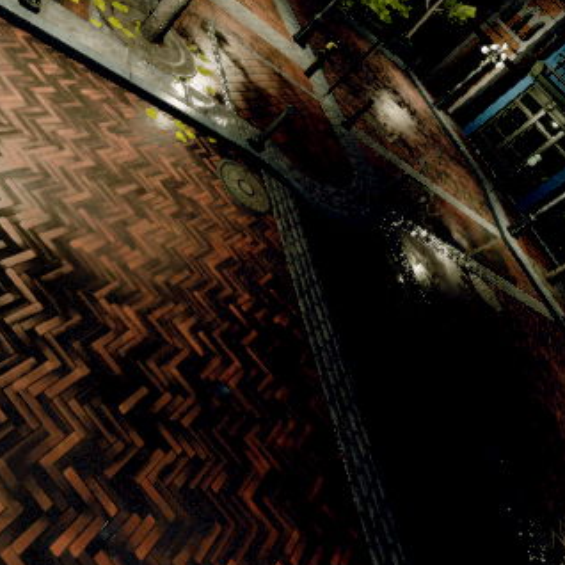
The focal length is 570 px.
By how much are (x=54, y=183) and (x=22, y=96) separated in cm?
120

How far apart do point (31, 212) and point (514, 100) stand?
972 inches

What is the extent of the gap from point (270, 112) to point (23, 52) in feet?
16.2

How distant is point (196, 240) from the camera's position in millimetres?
6380

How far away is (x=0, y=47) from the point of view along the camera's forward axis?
5845 mm

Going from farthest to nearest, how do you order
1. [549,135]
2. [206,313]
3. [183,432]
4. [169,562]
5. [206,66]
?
[549,135], [206,66], [206,313], [183,432], [169,562]

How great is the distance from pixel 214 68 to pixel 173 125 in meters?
2.53

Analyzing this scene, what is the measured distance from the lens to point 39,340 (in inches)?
165

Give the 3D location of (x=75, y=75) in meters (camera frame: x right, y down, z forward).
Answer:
(-2.53, -2.54, 6.57)

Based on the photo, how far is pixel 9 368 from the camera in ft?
12.8

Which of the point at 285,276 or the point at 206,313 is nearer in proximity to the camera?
the point at 206,313

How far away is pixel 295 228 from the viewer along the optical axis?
835cm

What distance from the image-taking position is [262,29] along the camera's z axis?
43.1 feet

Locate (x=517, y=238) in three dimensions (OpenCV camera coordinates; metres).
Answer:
(7.57, -1.52, 18.98)

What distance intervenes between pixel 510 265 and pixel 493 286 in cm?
314

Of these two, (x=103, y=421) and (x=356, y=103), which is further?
(x=356, y=103)

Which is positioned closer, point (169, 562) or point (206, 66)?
point (169, 562)

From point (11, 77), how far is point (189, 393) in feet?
12.5

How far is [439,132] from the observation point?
22.7 metres

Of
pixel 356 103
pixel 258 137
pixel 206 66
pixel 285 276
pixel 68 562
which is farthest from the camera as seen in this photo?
pixel 356 103

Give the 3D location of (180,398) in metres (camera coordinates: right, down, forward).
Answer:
(-0.88, 0.96, 4.87)

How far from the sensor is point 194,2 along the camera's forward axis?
10.9 metres

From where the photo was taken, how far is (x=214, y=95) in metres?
8.84
